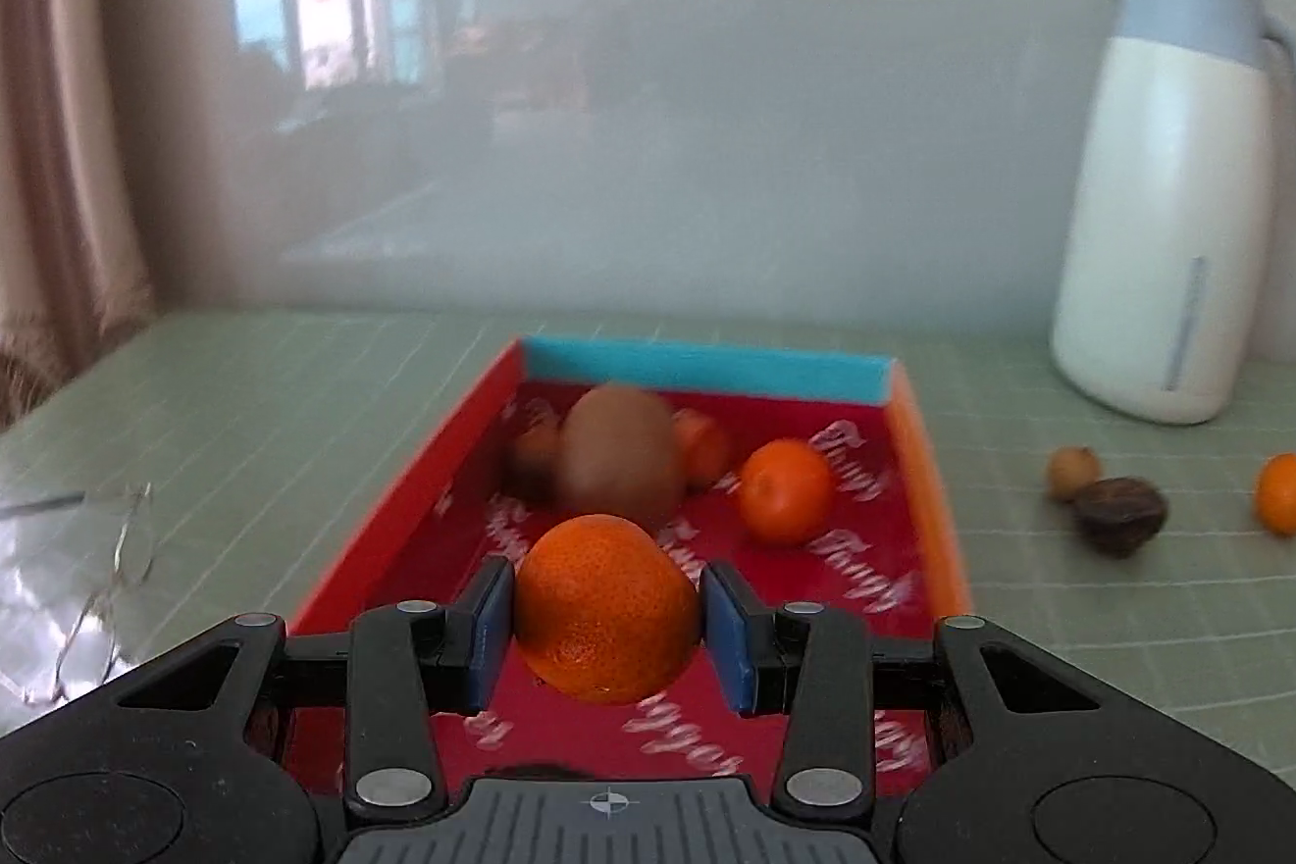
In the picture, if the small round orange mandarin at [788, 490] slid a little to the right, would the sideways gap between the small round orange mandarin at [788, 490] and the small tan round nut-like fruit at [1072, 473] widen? no
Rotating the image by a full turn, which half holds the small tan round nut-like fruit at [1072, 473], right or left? right
